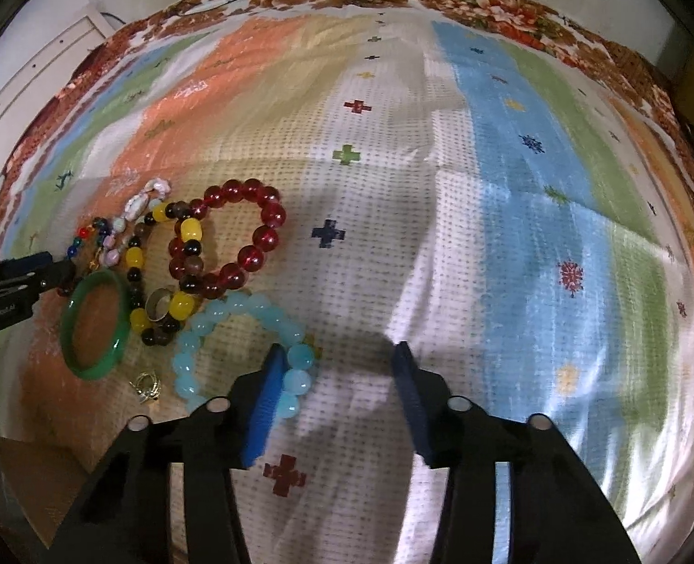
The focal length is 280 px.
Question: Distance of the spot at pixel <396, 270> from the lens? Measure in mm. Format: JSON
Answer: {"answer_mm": 131}

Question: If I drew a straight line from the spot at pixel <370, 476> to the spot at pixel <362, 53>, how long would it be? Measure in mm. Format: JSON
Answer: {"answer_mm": 352}

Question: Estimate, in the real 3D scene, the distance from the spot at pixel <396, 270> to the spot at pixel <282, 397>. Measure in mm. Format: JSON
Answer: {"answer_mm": 77}

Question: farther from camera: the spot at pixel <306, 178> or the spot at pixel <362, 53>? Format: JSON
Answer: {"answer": "spot at pixel <362, 53>"}

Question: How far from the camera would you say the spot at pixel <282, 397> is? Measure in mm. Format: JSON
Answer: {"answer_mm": 110}

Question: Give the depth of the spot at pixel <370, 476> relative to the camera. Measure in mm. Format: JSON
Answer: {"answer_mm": 96}

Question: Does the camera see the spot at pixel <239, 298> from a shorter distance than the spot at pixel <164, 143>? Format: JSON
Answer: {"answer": true}

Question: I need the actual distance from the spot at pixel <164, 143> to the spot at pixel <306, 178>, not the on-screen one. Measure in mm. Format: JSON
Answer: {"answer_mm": 151}

